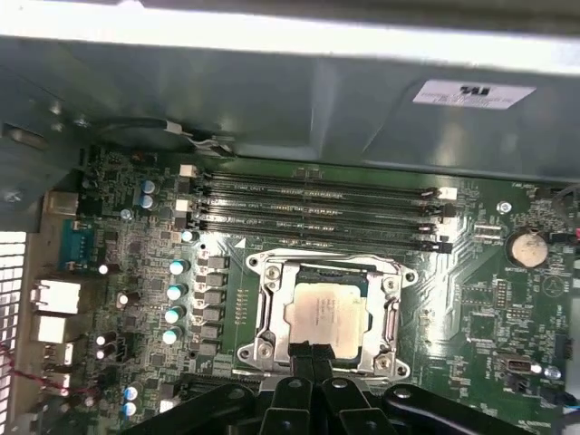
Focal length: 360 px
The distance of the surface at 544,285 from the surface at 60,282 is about 28.2 cm.
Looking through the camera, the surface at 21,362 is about 19.2 cm away.
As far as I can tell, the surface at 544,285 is 21.5 cm from the camera.
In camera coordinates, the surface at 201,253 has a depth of 22.4 cm.
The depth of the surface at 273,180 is 22.3 cm.
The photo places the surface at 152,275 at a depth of 22.5 cm.
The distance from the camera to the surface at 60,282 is 19.6 cm.
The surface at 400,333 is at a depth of 21.7 cm.
